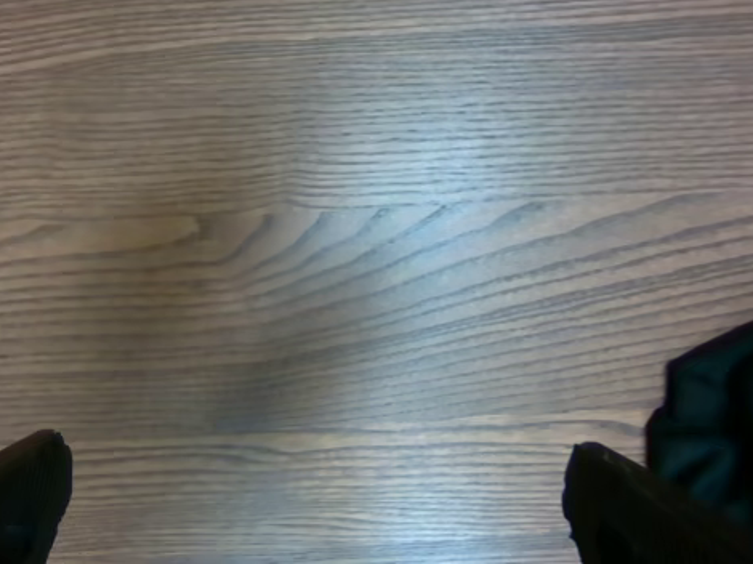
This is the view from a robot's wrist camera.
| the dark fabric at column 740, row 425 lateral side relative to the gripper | right |
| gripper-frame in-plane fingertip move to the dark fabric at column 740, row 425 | 23.8 centimetres right; 13.2 centimetres down |
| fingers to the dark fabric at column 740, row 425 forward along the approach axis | 15.5 centimetres |
